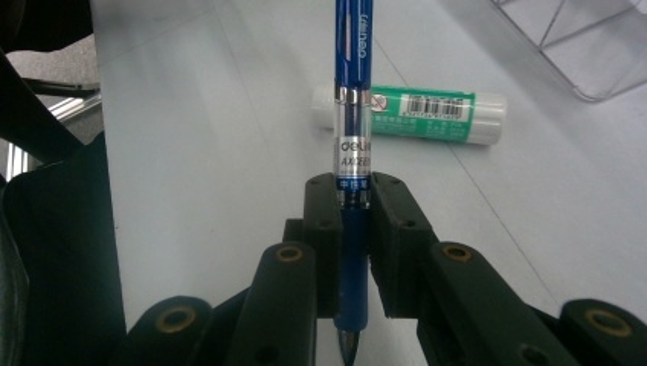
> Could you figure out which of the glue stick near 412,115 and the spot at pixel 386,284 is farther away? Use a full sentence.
Comparing how far the glue stick near 412,115 and the spot at pixel 386,284 are from the camera, the farther is the glue stick near 412,115.
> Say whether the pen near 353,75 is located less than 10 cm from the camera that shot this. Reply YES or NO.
YES.
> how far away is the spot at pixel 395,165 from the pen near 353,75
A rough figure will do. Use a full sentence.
A string stretched from the pen near 353,75 to the spot at pixel 395,165 would measure 10 cm.
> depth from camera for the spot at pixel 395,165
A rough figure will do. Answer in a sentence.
The distance from the camera to the spot at pixel 395,165 comes out to 18 cm.
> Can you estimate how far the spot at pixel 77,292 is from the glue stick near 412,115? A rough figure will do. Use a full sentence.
As the crow flies, the glue stick near 412,115 to the spot at pixel 77,292 is 32 cm.
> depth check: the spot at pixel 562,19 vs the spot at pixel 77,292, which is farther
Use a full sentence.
Depth comparison of the spot at pixel 562,19 and the spot at pixel 77,292: the farther is the spot at pixel 77,292.
